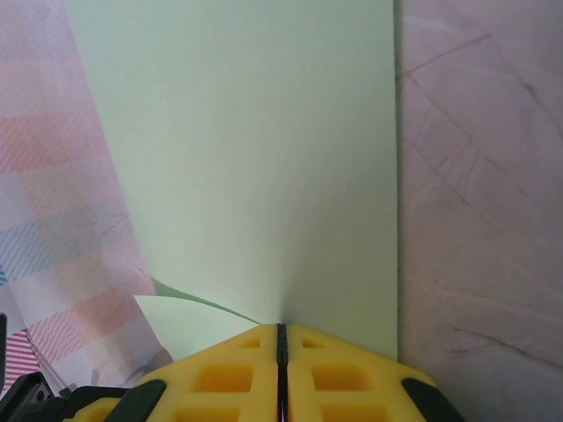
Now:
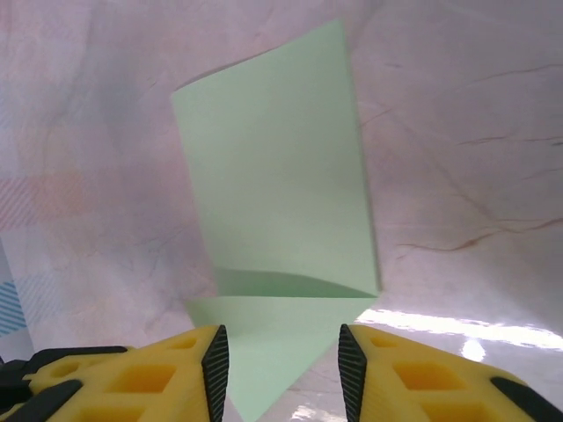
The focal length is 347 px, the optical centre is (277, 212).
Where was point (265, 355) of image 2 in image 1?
hidden
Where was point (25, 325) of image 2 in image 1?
[9, 281]
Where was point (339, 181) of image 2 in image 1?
[348, 189]
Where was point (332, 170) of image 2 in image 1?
[336, 165]
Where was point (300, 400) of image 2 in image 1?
out of view
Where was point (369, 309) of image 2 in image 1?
hidden
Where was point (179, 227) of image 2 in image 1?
[118, 215]
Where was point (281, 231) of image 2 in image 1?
[247, 253]
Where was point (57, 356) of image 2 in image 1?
moved
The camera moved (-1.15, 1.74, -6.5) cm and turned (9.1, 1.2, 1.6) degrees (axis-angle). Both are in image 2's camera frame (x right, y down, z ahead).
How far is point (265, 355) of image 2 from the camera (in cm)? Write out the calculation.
Same point in image 1: hidden, so can't triangulate
Depth ≈ 18.3 cm
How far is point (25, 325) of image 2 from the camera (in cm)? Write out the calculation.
Same point in image 1: (9, 281)
Lens distortion: small
With the camera's turn undone = (9, 281) rotated by (-9.1, -1.2, -1.6) degrees = (-13, 351)
Shift in x = -13 − 25 = -38 px
Pixels from centre = -13 − 277 = -290 px
Depth = (focal length × move right − pixels from centre × move ahead) ÷ shift = (347 × (-1.15) − (-290) × (-6.5)) ÷ (-38) = (-399.05 − 1885) ÷ (-38) = -2284.05 ÷ (-38) = 60.1 cm
